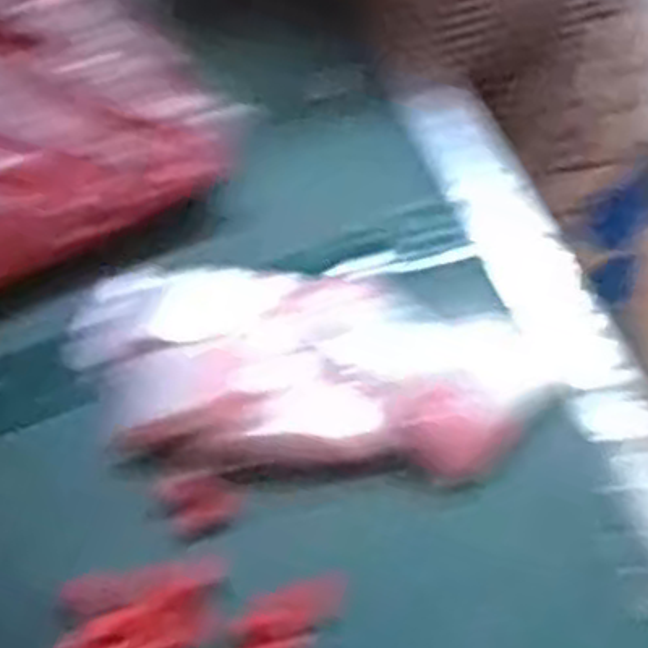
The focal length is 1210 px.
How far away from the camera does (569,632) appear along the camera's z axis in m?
0.57

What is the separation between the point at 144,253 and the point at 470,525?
0.28 metres

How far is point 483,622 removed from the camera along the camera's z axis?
1.904 ft

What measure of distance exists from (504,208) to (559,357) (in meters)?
0.12

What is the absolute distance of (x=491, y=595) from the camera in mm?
586

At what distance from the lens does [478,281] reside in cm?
73.2

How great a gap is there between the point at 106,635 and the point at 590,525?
0.796 ft

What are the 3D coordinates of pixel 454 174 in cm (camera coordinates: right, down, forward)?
(8.5, -9.7, 79.2)

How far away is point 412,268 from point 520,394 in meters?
0.12

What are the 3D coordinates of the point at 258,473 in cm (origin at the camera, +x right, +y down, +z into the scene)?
(-3.4, 7.9, 63.5)

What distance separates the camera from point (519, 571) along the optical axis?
591mm

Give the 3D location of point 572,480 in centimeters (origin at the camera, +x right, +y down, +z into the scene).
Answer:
(12.7, 8.0, 61.4)

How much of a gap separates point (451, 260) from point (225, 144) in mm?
167

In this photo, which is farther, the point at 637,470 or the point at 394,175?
the point at 394,175

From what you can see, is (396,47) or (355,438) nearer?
(355,438)

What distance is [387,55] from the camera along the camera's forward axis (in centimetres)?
89.1

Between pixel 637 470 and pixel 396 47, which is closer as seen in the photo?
pixel 637 470

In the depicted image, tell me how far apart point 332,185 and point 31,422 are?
0.863ft

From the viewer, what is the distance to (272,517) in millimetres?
618

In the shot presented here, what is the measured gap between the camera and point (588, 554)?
59.2 cm

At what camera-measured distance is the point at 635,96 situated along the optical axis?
1.16 meters
